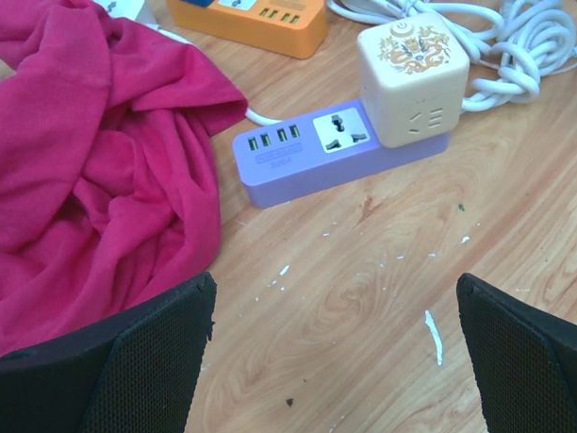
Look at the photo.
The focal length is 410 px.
Query: Where the purple power strip is the reference, is the white plug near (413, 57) right or left of it in the photo?
Result: right
Query: Will moving the gripper forward by 7 cm overshoot the white plug at the fingertips? True or false?
Result: false
Query: On screen, relative to the purple power strip, is the white plug up or down?
Result: up
